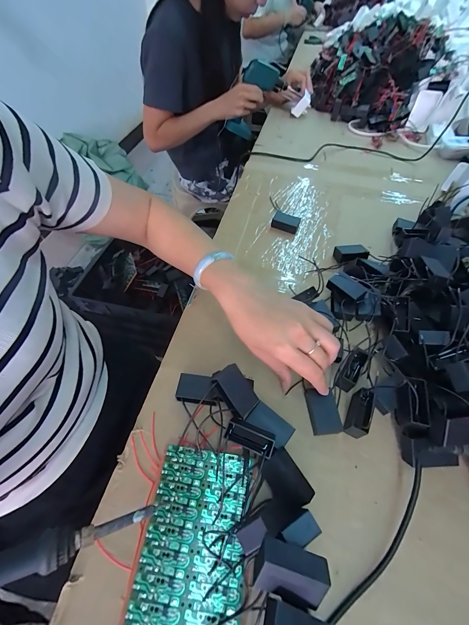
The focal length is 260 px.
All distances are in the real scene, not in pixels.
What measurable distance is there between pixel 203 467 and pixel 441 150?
881mm

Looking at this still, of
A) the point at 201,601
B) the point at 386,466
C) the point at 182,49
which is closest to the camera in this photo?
the point at 201,601

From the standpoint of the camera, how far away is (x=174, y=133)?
0.79 meters

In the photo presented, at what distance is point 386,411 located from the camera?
0.30 metres

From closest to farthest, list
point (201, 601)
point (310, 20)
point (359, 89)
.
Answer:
point (201, 601) < point (359, 89) < point (310, 20)

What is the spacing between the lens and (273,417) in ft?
0.94

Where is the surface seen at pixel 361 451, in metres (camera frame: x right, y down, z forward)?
(0.139, 0.152, 0.286)

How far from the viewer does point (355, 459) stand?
0.28 m

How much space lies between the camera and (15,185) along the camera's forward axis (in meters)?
0.21

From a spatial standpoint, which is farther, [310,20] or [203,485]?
[310,20]

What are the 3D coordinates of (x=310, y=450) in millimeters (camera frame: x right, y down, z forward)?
(82, 149, 283)

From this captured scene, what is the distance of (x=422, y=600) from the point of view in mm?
223

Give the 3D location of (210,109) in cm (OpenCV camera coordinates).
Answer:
(-6.9, -58.8, 75.9)

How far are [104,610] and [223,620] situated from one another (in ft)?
0.32

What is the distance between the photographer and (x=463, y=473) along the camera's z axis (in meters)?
0.27

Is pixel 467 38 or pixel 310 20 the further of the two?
pixel 310 20

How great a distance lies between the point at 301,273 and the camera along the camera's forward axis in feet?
1.40

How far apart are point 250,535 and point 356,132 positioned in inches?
36.05

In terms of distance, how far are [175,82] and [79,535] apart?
978mm

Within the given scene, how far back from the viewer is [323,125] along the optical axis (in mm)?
773

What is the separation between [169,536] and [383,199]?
65.9 centimetres

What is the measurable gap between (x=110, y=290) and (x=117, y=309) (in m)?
0.12

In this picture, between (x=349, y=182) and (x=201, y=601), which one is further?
(x=349, y=182)
